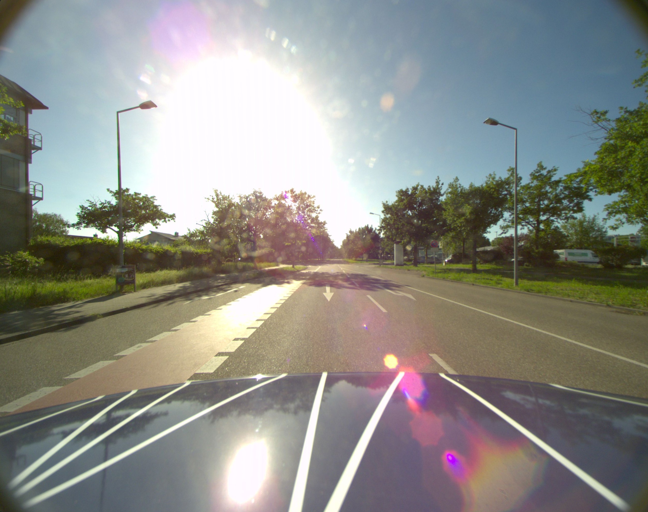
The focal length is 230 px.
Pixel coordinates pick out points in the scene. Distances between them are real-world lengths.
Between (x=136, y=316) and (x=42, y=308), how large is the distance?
339 cm

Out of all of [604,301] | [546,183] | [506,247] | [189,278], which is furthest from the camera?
[506,247]

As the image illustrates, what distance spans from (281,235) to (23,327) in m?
21.3

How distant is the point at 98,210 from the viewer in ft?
40.6

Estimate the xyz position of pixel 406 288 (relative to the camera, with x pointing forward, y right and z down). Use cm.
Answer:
(1249, 445, 166)

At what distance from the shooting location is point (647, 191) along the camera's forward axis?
23.6 ft

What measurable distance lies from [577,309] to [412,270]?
61.5ft

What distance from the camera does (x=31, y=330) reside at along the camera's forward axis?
218 inches

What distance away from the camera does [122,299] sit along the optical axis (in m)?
9.39

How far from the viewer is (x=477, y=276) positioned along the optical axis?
53.5ft

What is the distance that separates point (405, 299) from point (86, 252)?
64.6 ft

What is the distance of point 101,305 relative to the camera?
822cm

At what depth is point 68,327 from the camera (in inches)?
229

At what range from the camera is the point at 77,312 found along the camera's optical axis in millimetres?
7253

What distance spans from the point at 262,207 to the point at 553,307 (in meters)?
32.5

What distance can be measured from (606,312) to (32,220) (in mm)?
30661

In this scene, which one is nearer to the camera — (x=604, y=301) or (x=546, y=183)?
(x=604, y=301)

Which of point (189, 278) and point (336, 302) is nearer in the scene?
point (336, 302)

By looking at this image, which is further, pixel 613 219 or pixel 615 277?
pixel 615 277

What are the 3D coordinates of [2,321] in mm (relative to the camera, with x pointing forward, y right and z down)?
(6265, -8895, 1734)

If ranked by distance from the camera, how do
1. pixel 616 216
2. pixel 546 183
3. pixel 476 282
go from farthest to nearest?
pixel 546 183 → pixel 476 282 → pixel 616 216

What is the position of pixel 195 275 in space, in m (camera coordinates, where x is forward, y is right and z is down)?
(16.60, -9.47, 1.20)

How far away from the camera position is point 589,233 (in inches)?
1808
